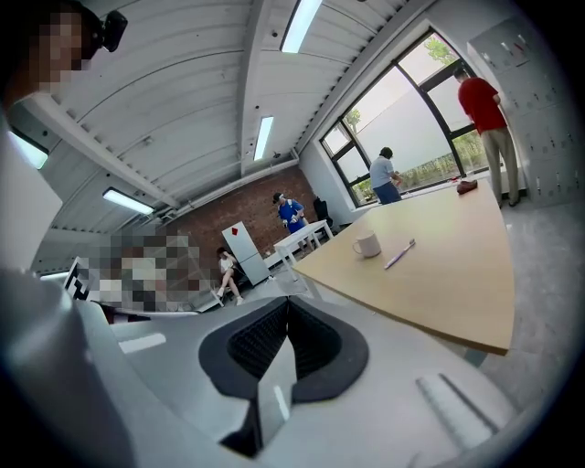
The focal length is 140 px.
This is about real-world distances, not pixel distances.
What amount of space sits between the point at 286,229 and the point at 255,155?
210.8cm

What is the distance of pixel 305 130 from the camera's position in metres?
2.959

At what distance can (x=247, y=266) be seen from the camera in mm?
2898

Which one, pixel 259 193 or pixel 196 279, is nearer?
pixel 196 279

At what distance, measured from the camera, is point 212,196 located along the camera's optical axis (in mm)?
2991

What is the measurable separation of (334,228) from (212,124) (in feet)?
12.559

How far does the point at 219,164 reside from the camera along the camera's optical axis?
2.609m

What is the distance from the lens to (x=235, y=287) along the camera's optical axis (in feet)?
8.527

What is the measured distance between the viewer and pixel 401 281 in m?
0.313

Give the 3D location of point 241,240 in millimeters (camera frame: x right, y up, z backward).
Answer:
(-1083, -231, -2922)

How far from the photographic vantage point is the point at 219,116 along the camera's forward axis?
1468 millimetres

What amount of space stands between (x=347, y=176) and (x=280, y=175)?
1.911 m

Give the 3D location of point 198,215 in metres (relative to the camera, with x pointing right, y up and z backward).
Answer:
(-2.376, 0.388, -3.161)

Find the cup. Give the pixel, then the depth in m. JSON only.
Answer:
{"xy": [366, 244], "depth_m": 0.505}

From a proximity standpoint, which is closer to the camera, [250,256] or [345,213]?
[250,256]

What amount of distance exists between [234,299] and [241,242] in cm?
127.4

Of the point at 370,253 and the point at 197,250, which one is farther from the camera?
the point at 197,250

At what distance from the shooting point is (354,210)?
10.816 feet
